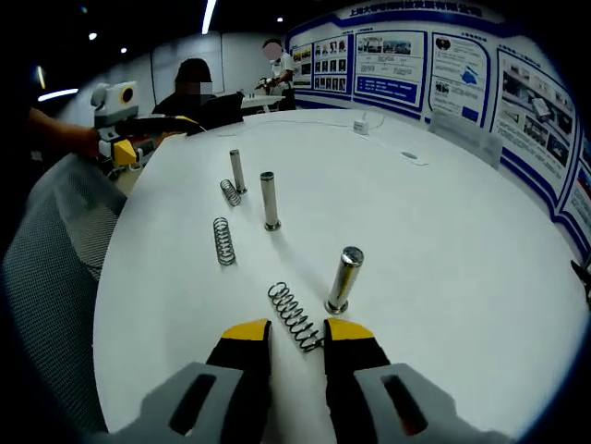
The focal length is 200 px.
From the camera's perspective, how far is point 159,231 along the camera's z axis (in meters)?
0.190

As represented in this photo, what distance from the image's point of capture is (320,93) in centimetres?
300.4

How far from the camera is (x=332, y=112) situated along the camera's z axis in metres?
0.820

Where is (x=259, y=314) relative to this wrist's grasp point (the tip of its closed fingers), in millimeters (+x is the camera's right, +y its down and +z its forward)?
(-32, -1, 1)

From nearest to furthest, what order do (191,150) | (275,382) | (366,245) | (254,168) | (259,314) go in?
(275,382)
(259,314)
(366,245)
(254,168)
(191,150)

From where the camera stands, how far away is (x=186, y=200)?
23.8 centimetres

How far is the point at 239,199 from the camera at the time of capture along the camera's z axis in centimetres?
22.3

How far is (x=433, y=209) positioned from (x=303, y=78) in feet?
14.305

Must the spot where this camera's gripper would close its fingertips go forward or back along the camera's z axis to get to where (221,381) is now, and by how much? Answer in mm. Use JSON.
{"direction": "back", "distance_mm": 76}

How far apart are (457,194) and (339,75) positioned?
10.629 ft

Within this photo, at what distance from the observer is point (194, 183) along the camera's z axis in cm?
27.5

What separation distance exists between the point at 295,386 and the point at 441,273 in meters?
0.159

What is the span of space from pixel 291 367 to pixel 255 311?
49mm

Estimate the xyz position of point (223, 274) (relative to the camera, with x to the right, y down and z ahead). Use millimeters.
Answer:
(-63, 38, 152)

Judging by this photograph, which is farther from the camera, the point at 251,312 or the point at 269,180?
the point at 269,180

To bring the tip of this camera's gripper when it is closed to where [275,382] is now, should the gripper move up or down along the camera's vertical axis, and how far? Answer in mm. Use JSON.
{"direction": "down", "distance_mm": 32}

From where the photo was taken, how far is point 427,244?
17.5 centimetres

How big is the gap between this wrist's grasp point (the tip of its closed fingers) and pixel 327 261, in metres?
0.055

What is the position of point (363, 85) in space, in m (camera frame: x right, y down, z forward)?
(0.917, -2.038, 2.103)

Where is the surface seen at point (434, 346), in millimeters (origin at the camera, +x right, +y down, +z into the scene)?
(100, 87, 98)

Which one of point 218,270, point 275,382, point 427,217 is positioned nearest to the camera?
point 275,382

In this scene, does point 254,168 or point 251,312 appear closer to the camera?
point 251,312

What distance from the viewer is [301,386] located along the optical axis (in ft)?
0.293

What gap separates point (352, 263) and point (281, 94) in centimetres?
275.0

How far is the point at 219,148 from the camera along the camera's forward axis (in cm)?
40.3

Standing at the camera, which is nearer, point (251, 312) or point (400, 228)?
point (251, 312)

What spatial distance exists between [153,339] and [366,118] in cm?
95.0
